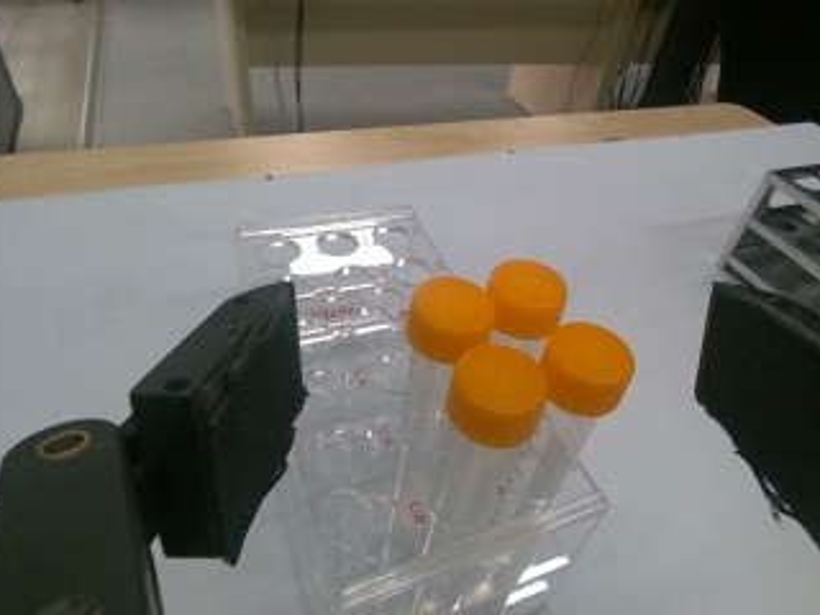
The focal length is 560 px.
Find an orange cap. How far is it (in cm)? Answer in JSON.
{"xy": [498, 380], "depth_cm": 11.7}
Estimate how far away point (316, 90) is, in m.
2.128
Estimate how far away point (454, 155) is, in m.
0.498
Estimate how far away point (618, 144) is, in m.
0.507
